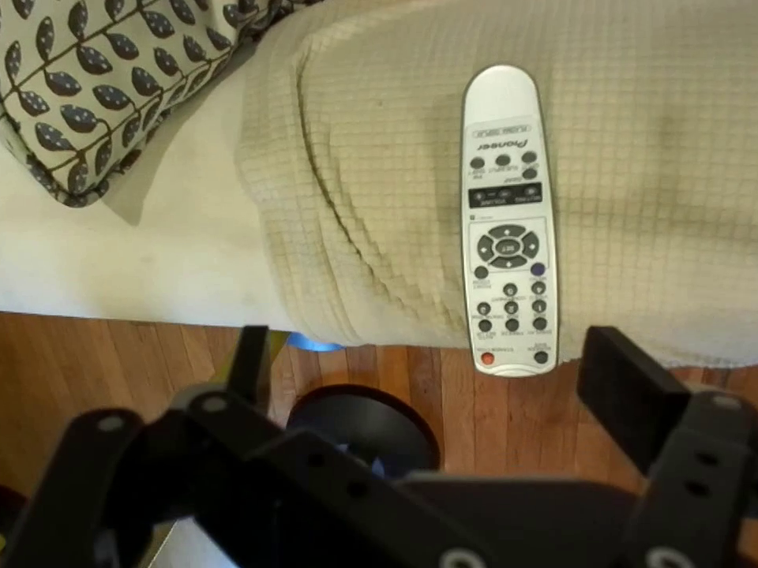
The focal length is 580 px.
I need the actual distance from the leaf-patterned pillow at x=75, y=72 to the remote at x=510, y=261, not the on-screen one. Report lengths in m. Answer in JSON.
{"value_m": 0.248}

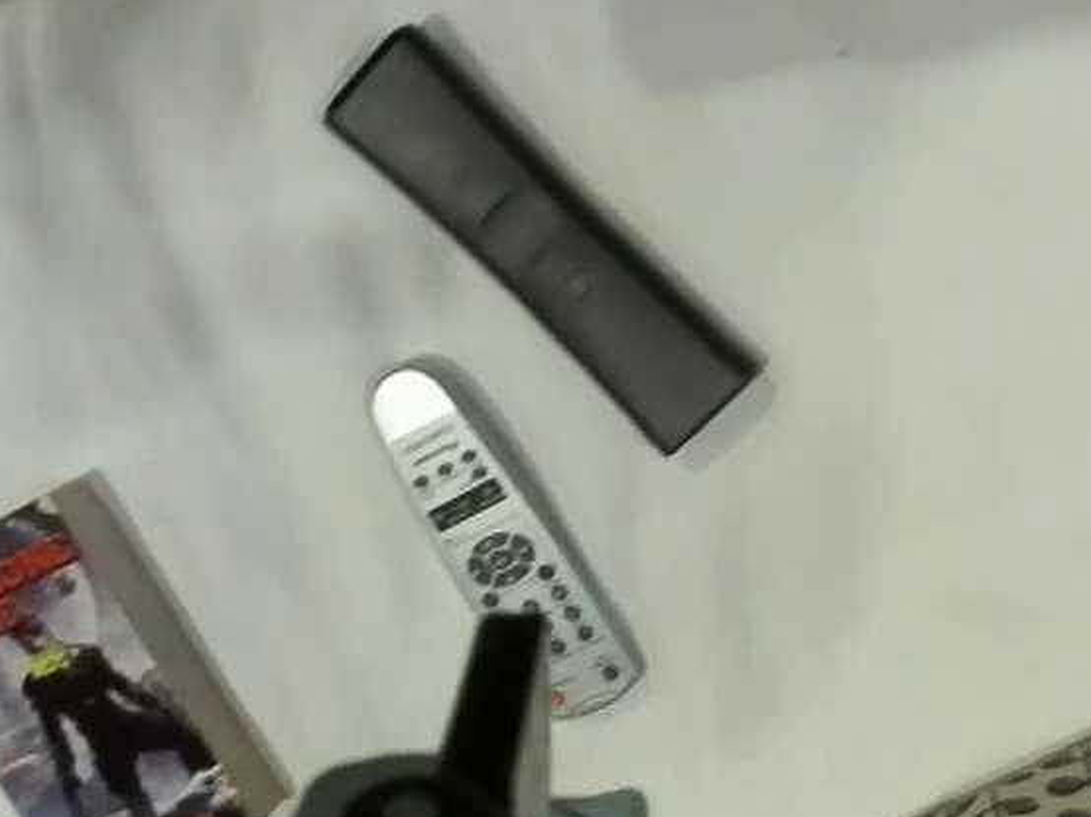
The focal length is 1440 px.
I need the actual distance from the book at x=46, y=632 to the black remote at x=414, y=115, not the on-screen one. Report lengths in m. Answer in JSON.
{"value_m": 0.277}

